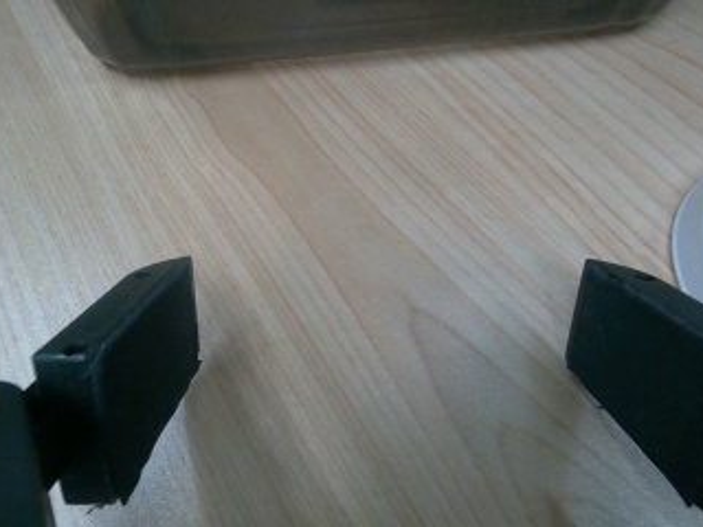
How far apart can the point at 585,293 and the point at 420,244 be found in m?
0.042

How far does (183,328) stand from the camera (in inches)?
3.27

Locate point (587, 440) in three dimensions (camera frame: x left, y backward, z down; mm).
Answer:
(-47, -97, 36)

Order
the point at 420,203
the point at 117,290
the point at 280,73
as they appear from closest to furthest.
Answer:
1. the point at 117,290
2. the point at 420,203
3. the point at 280,73

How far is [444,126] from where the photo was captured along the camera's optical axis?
0.139 meters

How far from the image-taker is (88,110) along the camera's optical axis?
14.2cm

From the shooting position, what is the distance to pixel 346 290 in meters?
0.113

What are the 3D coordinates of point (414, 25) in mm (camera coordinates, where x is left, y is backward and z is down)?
(-20, -150, -75)

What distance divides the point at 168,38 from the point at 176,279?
0.299ft

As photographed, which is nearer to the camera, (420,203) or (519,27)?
(420,203)

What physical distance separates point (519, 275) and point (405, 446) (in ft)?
0.160

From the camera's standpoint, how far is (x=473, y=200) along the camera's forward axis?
0.126 m

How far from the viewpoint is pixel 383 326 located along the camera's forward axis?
0.356ft

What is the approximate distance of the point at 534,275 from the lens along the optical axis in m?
0.115

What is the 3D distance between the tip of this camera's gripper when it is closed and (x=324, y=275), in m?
0.012

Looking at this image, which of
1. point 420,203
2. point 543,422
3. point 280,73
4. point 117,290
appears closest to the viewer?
point 117,290

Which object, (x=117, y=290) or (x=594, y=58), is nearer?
(x=117, y=290)

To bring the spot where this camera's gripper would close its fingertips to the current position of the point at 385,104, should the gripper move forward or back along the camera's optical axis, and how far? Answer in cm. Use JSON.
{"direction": "forward", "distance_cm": 3.1}

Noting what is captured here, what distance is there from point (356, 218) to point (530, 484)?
0.070m

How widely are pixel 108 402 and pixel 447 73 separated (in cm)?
13.4

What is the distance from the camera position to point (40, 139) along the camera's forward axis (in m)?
0.136

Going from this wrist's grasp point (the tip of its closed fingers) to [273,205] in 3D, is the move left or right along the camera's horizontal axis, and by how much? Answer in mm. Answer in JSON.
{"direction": "left", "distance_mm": 25}

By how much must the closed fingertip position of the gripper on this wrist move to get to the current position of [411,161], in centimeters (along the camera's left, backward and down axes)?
(-1.2, -2.0, -3.5)

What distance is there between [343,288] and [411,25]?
0.299 feet

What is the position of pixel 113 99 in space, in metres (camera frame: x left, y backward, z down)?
(0.074, -0.144, -0.051)

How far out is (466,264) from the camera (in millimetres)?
117
